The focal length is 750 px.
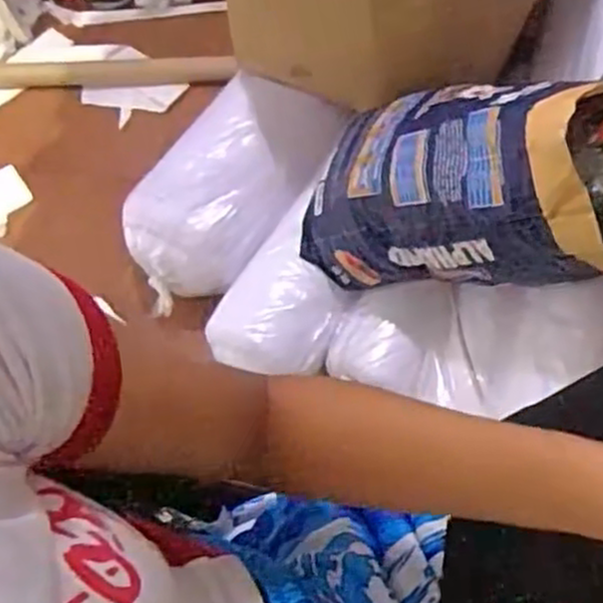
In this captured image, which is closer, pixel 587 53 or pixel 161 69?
pixel 587 53

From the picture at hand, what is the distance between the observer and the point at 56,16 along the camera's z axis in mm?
2115

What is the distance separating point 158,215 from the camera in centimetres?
147.5

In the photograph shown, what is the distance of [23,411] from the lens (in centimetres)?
26.5

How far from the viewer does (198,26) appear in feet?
6.724

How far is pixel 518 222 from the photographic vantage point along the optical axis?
947 mm

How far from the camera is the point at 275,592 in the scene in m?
0.416

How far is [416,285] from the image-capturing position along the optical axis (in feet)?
4.363

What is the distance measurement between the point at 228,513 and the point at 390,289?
2.828 ft

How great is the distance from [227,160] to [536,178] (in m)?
0.765

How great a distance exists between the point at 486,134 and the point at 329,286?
0.517 meters

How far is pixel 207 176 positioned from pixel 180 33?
30.08 inches

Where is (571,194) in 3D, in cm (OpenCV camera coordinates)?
(32.6, -12.9, 86.5)

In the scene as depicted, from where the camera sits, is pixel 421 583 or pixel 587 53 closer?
pixel 421 583

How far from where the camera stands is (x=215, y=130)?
1519 mm

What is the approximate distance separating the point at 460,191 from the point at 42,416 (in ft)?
2.622

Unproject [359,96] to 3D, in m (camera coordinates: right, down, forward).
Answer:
(0.119, -0.417, 1.500)

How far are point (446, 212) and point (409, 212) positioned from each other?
0.080 m

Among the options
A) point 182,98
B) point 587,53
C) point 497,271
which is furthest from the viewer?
point 182,98

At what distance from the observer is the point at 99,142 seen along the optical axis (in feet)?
6.430

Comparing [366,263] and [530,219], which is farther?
[366,263]

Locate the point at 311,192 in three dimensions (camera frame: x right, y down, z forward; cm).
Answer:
(2.1, -20.5, 140.5)

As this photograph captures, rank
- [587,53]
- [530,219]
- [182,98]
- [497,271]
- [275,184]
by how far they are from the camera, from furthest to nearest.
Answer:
[182,98]
[275,184]
[587,53]
[497,271]
[530,219]
